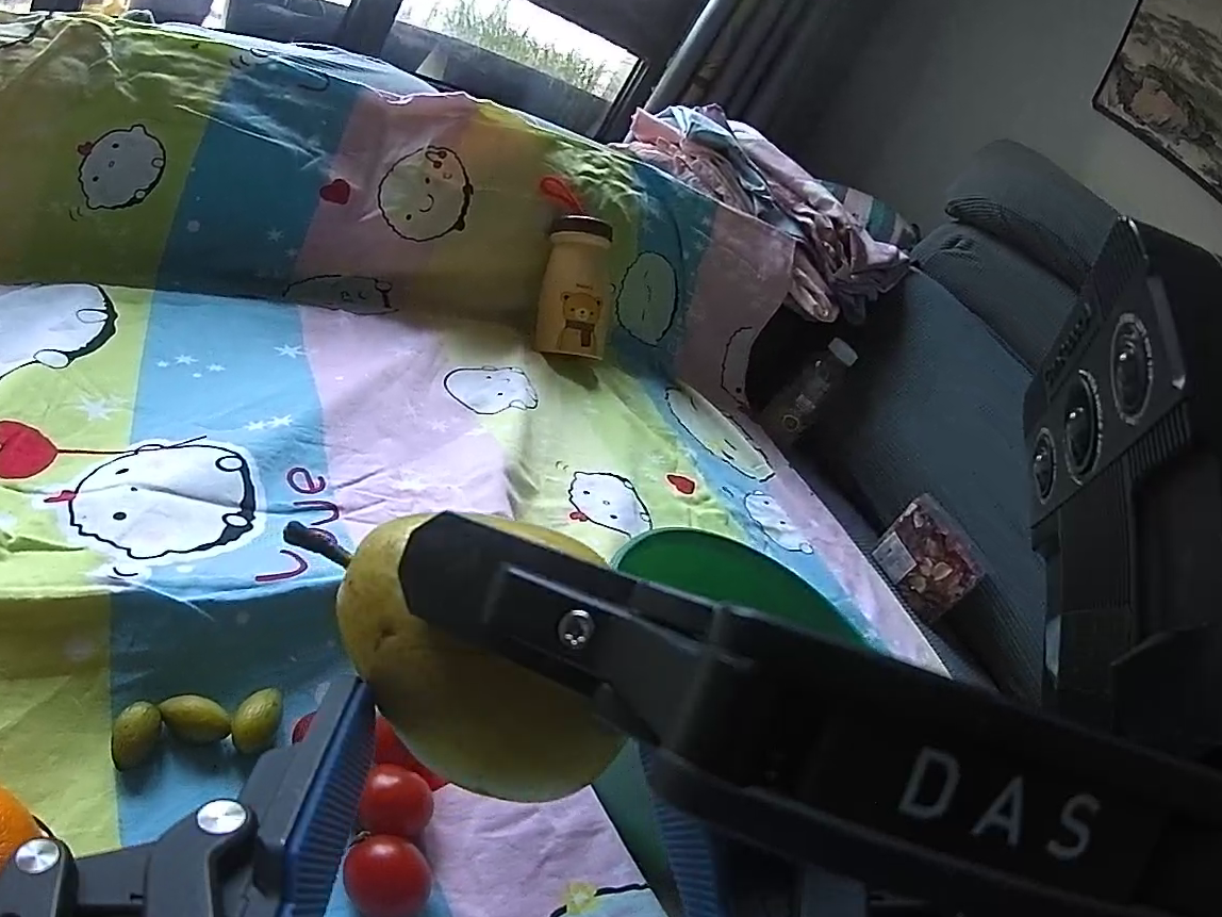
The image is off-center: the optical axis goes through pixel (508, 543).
Where would the yellow bear-print bottle be in the camera's coordinate system (x right, y down, z forward)? Give x, y, z in millimeters.
(56, -208, 581)
